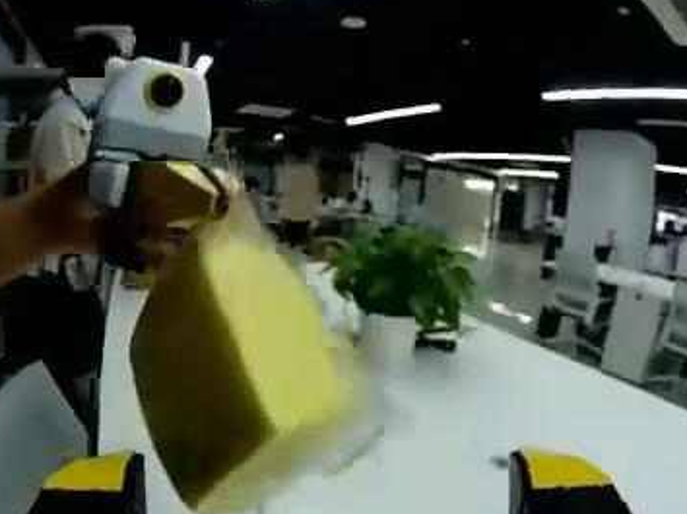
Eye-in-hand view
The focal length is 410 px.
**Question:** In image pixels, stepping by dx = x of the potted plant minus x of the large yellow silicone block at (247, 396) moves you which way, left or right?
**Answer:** right

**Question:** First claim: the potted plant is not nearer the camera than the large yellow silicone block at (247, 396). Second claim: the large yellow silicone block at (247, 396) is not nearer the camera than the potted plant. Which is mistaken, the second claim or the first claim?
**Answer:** the second claim

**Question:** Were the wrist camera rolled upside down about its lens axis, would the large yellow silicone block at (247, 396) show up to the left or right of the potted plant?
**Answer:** right

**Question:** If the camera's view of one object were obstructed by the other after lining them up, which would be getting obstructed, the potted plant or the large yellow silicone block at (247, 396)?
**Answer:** the potted plant

